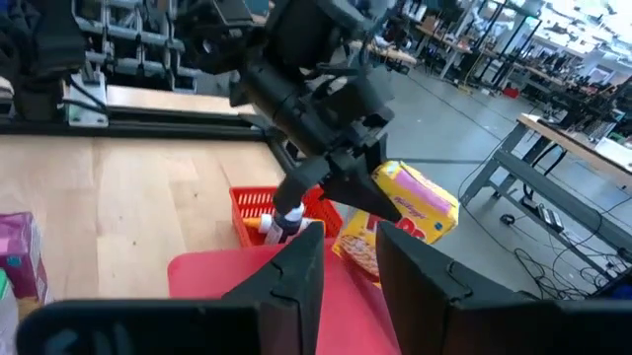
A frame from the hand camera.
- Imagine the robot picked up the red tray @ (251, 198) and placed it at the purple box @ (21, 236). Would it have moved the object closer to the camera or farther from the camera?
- closer
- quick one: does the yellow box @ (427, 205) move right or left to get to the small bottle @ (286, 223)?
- left
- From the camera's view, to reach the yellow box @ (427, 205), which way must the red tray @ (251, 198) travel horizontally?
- right
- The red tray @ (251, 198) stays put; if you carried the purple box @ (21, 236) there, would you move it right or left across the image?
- right
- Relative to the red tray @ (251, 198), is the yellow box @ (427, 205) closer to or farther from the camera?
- closer
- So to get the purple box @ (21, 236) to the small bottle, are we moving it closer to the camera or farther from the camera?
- farther
